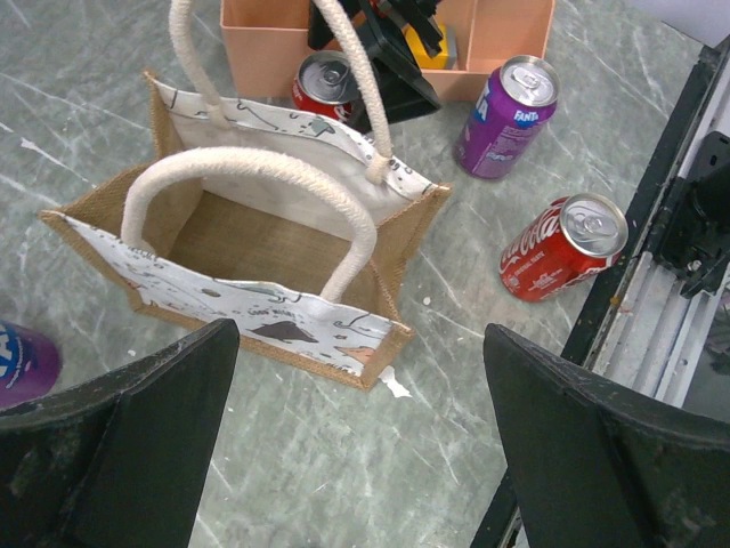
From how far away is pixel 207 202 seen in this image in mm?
424

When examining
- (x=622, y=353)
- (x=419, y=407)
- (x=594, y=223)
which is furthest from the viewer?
(x=622, y=353)

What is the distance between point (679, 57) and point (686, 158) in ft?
0.510

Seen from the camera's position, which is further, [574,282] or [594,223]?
[574,282]

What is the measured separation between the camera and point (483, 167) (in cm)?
44.6

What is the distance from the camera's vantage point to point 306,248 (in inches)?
16.69

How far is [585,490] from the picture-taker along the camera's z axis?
8.4cm

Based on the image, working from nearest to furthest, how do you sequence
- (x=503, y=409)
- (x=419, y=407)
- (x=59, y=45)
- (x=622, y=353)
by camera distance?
(x=503, y=409), (x=419, y=407), (x=622, y=353), (x=59, y=45)

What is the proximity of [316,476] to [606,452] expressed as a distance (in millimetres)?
325

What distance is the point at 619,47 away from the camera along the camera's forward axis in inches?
22.09

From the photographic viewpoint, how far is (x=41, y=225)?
1.328 feet

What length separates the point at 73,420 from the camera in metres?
0.068

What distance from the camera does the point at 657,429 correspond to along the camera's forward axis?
6.7cm

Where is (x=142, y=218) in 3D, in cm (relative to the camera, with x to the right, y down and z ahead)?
(-11.0, -2.9, 22.1)

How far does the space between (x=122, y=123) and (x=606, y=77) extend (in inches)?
21.89

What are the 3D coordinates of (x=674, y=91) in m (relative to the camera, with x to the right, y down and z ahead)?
(0.385, -0.229, 0.547)

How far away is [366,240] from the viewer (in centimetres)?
20.1

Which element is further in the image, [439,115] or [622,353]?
[439,115]

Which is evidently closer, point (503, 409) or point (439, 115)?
point (503, 409)

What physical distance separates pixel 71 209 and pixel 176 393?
0.197 m

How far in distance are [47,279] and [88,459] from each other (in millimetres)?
397

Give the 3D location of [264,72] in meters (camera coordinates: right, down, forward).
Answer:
(-0.100, -0.204, 0.444)

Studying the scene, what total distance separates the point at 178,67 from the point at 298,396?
14.53 inches
